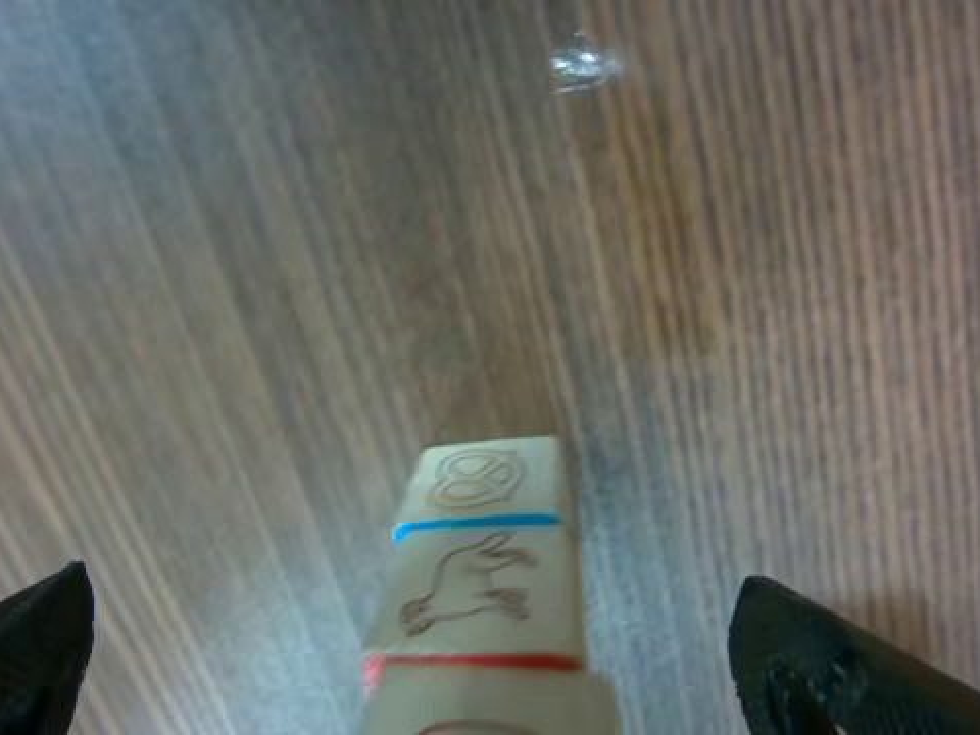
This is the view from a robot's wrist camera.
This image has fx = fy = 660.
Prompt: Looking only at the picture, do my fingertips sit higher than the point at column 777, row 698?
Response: yes

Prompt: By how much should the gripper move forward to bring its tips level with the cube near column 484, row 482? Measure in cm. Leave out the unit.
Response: 3.0

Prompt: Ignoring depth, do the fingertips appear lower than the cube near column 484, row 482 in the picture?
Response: yes

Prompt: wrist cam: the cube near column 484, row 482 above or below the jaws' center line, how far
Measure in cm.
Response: up 0.1

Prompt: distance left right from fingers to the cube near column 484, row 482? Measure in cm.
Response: right 1.3

